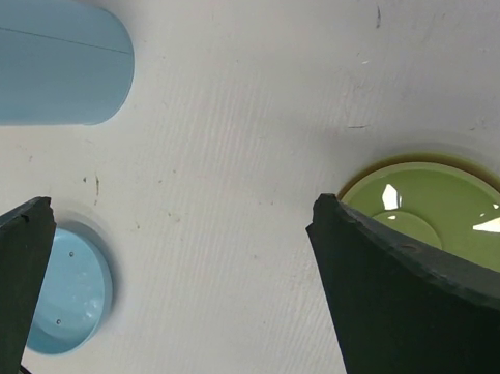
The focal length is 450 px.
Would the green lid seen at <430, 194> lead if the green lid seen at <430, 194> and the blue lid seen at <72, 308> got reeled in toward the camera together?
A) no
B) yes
B)
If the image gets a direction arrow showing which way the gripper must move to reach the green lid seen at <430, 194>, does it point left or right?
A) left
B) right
B)
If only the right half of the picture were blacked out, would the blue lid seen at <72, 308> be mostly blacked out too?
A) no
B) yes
A)
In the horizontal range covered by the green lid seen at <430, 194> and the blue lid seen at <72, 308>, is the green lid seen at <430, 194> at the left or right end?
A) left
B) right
B)
